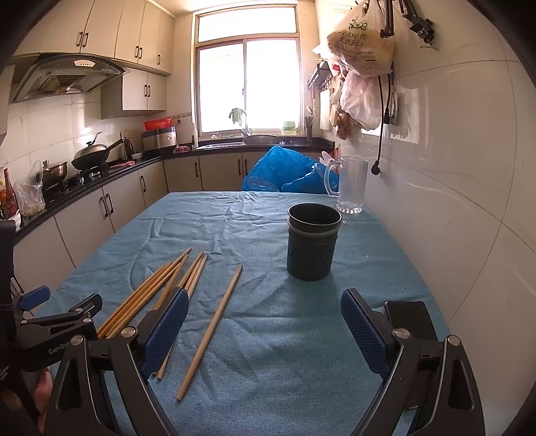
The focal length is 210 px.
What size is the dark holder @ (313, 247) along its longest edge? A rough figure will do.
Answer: 126 mm
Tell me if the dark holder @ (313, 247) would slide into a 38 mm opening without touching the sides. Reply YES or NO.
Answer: NO
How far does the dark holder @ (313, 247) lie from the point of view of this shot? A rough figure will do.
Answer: 283 mm
